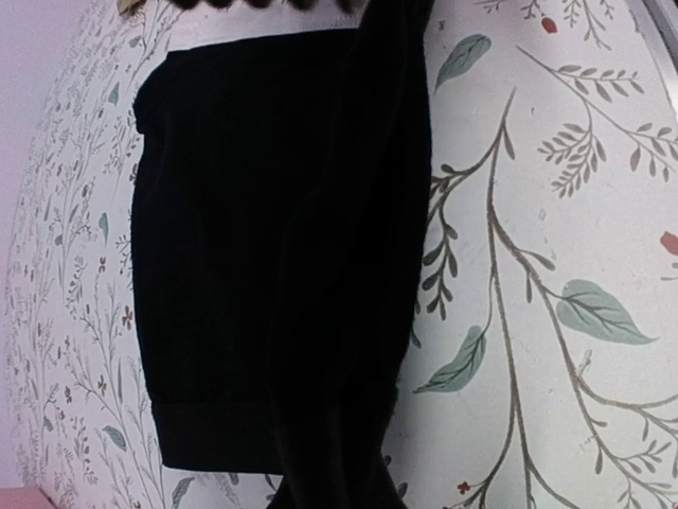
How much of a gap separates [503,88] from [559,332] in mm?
82

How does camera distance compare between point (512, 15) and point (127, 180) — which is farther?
point (127, 180)

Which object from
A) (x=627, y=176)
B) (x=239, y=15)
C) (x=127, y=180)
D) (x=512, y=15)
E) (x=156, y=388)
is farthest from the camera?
(x=127, y=180)

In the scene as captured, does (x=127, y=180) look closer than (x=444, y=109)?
No

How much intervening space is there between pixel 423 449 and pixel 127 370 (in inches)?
6.83

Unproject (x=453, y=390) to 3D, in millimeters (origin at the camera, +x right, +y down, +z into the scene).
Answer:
(36, 43, 101)

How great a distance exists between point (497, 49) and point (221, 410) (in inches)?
7.03

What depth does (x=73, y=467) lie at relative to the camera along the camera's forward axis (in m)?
0.221

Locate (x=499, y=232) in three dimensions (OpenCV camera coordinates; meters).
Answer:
(0.050, -0.005, 0.102)

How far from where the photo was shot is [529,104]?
0.335 feet

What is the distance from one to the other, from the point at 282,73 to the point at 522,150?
0.370ft

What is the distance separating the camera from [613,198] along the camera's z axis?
8.6 cm

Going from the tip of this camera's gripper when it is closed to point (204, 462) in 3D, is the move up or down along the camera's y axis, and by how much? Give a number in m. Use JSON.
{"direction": "down", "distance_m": 0.043}

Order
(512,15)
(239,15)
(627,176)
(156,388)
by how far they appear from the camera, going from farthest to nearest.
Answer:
(239,15), (156,388), (512,15), (627,176)

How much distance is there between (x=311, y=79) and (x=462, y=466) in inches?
6.33

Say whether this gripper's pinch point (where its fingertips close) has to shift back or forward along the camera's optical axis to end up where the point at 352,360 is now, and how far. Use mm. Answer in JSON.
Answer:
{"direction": "forward", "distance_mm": 20}

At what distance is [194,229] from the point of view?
0.516ft

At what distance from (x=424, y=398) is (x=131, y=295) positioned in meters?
0.172

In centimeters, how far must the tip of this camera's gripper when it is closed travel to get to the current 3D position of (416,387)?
3.0

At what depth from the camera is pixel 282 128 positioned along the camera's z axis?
5.87 inches

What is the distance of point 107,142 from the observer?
9.70 inches

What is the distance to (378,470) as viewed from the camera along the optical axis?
0.065 m

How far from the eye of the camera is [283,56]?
0.158 metres

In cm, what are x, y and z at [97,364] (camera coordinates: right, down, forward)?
(-16.4, 7.9, 20.4)

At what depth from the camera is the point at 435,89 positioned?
11.9 cm

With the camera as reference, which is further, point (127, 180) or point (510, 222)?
point (127, 180)

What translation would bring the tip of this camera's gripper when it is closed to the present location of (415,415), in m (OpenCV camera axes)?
(0.025, 0.001, 0.012)
